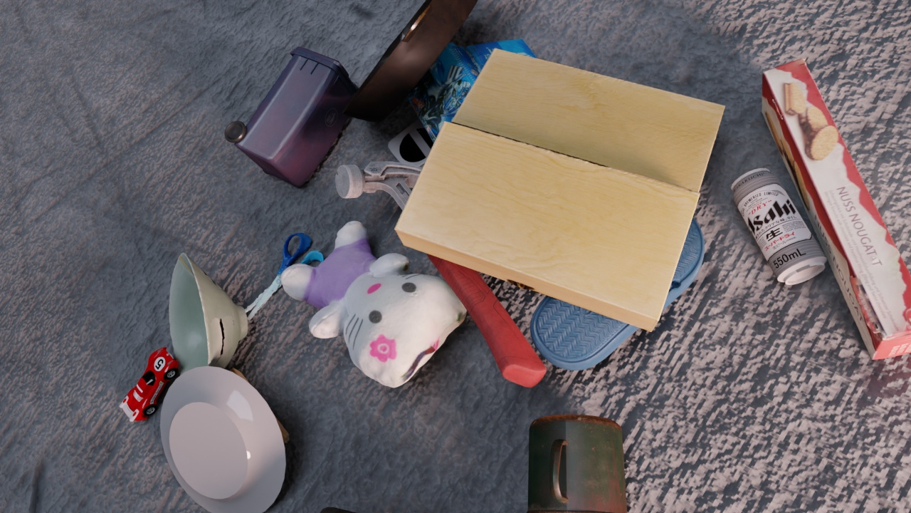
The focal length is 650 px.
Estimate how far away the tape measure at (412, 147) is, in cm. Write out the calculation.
Edges: (394, 157), (426, 133)
True span across the line of sight ~ 5.0 cm
Span in pixels = sqrt((426 - 394)**2 + (157 - 133)**2) = 40 px
Distance from the camera = focal length * true span / span in pixels = 650 * 5.0 / 40 = 81.2 cm
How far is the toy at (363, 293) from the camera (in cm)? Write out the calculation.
Edges: (293, 264), (426, 363)
True span across the line of sight ~ 17.9 cm
Span in pixels = sqrt((426 - 293)**2 + (363 - 264)**2) = 166 px
Distance from the camera = focal length * true span / span in pixels = 650 * 17.9 / 166 = 70.1 cm
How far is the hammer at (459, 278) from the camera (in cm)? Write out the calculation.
Edges: (343, 165), (540, 380)
True span across the line of sight ~ 29.8 cm
Span in pixels = sqrt((540 - 343)**2 + (380 - 165)**2) = 292 px
Distance from the camera = focal length * true span / span in pixels = 650 * 29.8 / 292 = 66.3 cm
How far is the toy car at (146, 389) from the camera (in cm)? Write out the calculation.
Edges: (171, 354), (129, 420)
True span across the line of sight ~ 9.6 cm
Span in pixels = sqrt((171 - 129)**2 + (420 - 354)**2) = 78 px
Distance from the camera = focal length * true span / span in pixels = 650 * 9.6 / 78 = 80.0 cm
